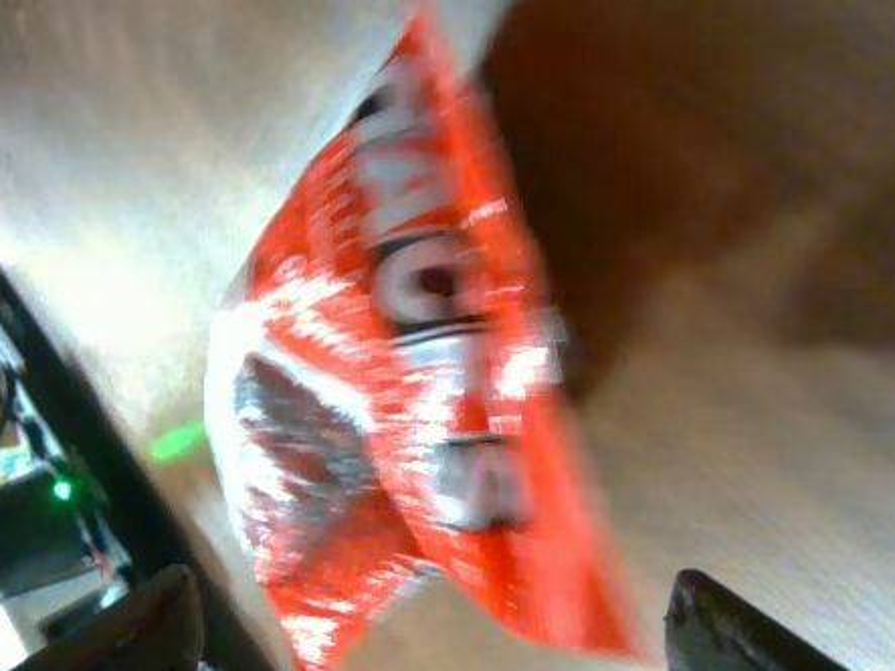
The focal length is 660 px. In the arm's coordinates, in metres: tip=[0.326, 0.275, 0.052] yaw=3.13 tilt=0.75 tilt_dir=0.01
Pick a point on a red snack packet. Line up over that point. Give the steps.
Red snack packet: at (451, 465)
Spot straight below the gripper: (496, 548)
Error right in the picture ≈ -0.010 m
Error up in the picture ≈ 0.011 m
Picture right, in the arm's axes = (cos(yaw), sin(yaw)) = (cos(3.13), sin(3.13)) = (-1.000, 0.012)
Picture up, in the arm's axes = (-sin(yaw), cos(yaw)) = (-0.012, -1.000)
Move = error right * picture right + error up * picture up = -0.010 * (-1.000, 0.012) + 0.011 * (-0.012, -1.000) = (0.010, -0.011) m
New position = tip + move = (0.326, 0.275) + (0.010, -0.011) = (0.336, 0.264) m
Distance to move = sqrt(0.010^2 + (-0.011)^2) = 0.015 m
Already lined up (within 0.02 m)? 0.015 < 0.02, so yes
